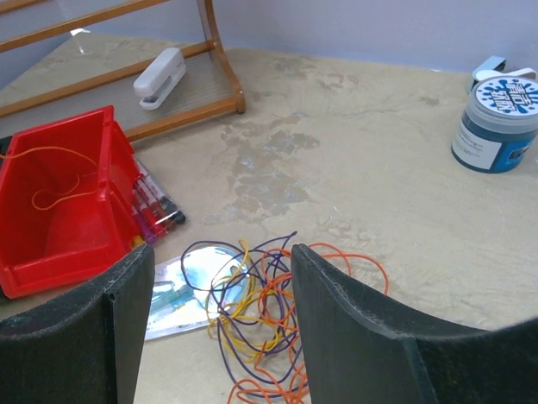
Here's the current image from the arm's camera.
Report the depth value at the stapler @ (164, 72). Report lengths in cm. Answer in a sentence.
Seen from the camera, the stapler @ (164, 72) lies at a depth of 51.5 cm.

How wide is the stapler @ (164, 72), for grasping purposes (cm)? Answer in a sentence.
The breadth of the stapler @ (164, 72) is about 4.5 cm.

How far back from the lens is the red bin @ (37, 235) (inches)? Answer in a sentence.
Relative to the camera, the red bin @ (37, 235) sits at a depth of 15.6 in.

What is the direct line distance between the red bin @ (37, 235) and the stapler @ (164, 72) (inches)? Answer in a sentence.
The 3D distance between the red bin @ (37, 235) and the stapler @ (164, 72) comes to 10.7 in.

